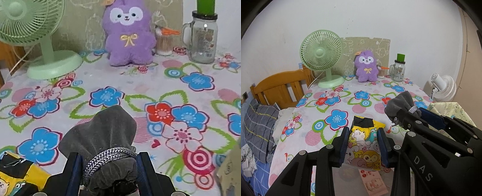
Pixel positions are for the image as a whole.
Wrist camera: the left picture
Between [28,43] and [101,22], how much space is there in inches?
10.18

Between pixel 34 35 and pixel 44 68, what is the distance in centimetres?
12.1

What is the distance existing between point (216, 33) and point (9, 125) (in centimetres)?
55.3

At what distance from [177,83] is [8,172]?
40.2 centimetres

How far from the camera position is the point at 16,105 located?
1.420 ft

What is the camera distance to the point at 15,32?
1.367 ft

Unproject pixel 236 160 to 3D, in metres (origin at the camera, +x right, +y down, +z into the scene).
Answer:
(0.128, 0.066, 0.188)

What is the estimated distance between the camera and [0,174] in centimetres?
12.4

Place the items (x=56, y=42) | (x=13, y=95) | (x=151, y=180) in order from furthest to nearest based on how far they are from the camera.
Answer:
1. (x=56, y=42)
2. (x=13, y=95)
3. (x=151, y=180)

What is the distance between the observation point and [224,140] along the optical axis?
30.0cm

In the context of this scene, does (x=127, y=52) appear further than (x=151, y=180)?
Yes

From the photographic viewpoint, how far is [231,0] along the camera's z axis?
0.555 meters

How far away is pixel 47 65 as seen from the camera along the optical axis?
55.7 cm

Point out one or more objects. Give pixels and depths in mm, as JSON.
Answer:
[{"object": "grey velvet drawstring pouch", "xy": [101, 135], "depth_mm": 125}]

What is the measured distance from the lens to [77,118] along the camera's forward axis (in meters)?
0.379

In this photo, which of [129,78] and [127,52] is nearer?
[129,78]

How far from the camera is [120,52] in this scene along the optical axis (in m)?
0.532

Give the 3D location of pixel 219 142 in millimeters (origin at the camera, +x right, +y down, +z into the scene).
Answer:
(163, 70, 298)
